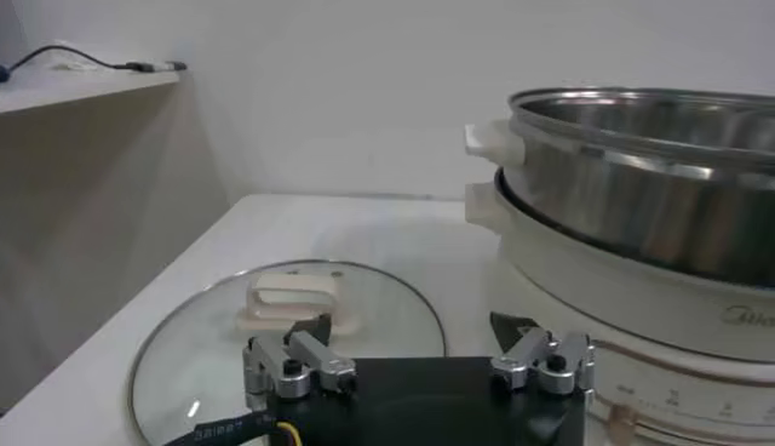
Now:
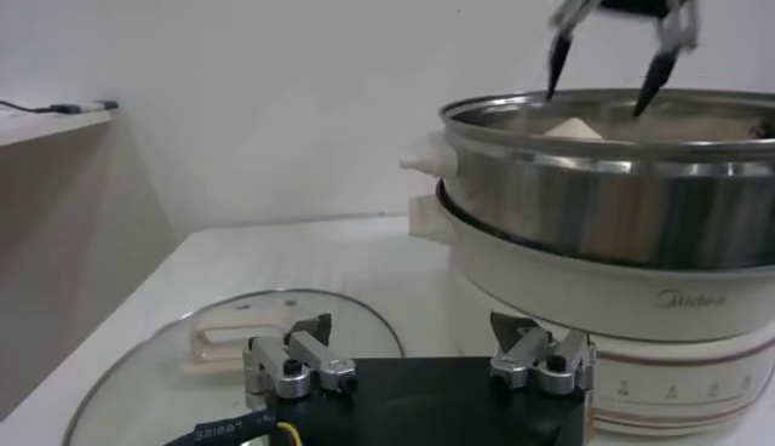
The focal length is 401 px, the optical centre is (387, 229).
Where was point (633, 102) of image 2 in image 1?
[715, 106]
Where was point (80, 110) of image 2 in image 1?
[153, 69]
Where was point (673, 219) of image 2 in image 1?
[754, 233]
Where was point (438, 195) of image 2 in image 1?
[497, 184]
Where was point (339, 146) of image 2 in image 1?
[394, 124]
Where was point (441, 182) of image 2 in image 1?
[500, 170]
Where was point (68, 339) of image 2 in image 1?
[127, 284]
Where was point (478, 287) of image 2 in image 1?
[529, 279]
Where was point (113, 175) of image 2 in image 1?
[177, 135]
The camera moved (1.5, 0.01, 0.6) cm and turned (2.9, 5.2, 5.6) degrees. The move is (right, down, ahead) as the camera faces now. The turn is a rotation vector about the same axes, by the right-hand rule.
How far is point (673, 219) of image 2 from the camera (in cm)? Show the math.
Same point in image 1: (754, 233)
Lens distortion: small
Corrected for the turn = (754, 233) rotated by (-2.9, -5.2, -5.6) degrees = (692, 221)
Shift in x = 692 - 673 = 19 px
Pixels from centre = 692 - 387 = 305 px
Depth = (focal length × move right - pixels from centre × move ahead) / shift = (401 × 1.5 - 305 × 0.6) / 19 = (601.5 - 183) / 19 = 418.5 / 19 = 22.0 cm
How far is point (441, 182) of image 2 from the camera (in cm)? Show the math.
Same point in image 1: (500, 170)
Lens distortion: small
Corrected for the turn = (500, 170) rotated by (-2.9, -5.2, -5.6) degrees = (456, 183)
Shift in x = 456 - 441 = 15 px
Pixels from centre = 456 - 387 = 69 px
Depth = (focal length × move right - pixels from centre × move ahead) / shift = (401 × 1.5 - 69 × 0.6) / 15 = (601.5 - 41.4) / 15 = 560.1 / 15 = 37.3 cm
